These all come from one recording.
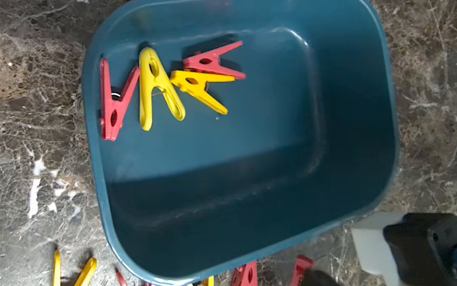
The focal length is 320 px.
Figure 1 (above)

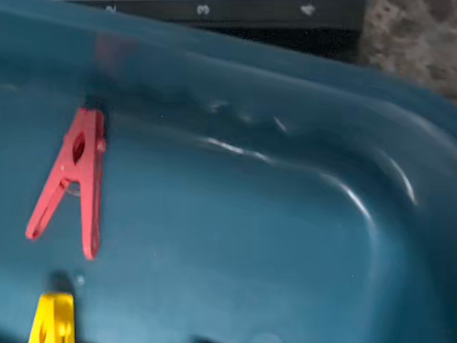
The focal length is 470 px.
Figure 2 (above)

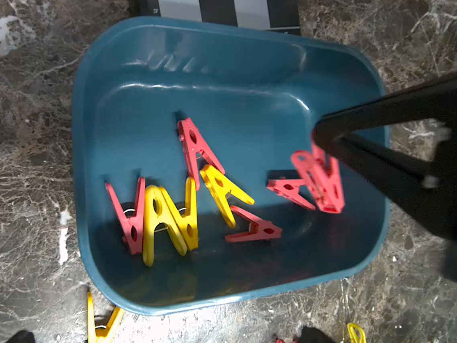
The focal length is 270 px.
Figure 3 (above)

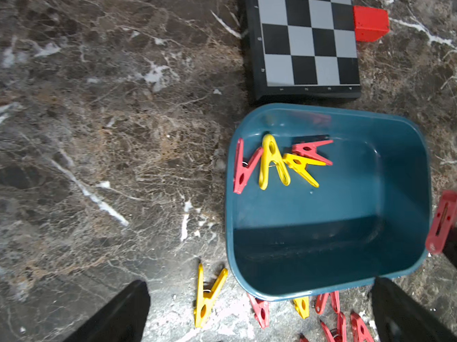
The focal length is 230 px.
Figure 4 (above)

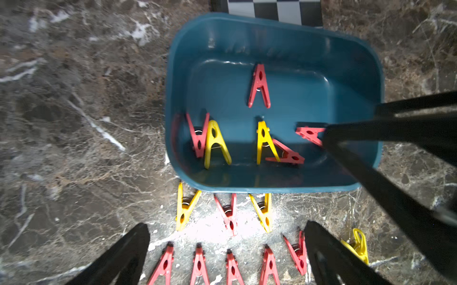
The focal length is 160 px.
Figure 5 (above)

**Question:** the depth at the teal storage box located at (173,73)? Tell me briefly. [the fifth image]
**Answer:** 15.0 cm from the camera.

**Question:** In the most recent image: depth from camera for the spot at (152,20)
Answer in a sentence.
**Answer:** The spot at (152,20) sits about 20.9 cm away.

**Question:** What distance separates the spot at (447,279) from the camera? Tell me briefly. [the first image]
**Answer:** About 21.5 cm from the camera.

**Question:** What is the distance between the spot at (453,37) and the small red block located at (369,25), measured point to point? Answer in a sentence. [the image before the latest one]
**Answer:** I get 22.9 cm.

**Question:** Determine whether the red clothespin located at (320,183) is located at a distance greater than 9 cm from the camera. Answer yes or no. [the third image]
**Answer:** yes

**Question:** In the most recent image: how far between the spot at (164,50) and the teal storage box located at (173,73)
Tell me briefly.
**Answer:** 8.7 cm

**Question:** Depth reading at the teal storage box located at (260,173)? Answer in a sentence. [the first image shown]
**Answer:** The depth is 31.1 cm.

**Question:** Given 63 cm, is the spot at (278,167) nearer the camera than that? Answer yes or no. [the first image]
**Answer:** yes

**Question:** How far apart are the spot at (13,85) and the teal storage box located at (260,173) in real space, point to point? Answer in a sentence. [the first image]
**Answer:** I get 21.9 cm.

